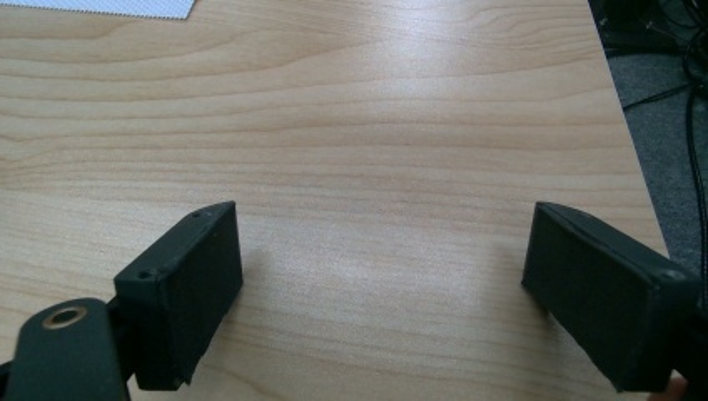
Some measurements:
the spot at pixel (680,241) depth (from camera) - 85.2 centimeters.
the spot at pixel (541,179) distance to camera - 11.8 centimeters.
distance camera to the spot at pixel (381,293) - 10.0 centimeters.
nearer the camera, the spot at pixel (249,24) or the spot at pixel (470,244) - The spot at pixel (470,244).
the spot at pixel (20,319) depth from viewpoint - 9.6 centimeters.
